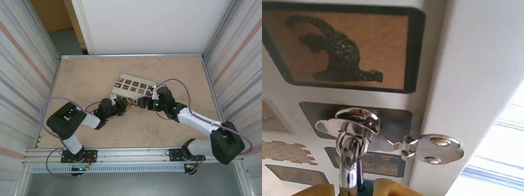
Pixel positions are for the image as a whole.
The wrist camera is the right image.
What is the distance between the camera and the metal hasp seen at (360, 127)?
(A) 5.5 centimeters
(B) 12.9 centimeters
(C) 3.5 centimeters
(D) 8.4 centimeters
D
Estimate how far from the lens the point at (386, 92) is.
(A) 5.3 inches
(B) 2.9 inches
B
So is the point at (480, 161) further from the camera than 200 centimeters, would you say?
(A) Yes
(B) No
B
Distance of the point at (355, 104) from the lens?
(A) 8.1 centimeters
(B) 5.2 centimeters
A
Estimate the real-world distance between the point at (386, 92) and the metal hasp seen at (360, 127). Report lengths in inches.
0.6 inches
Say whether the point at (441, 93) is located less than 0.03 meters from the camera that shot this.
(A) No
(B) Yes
A
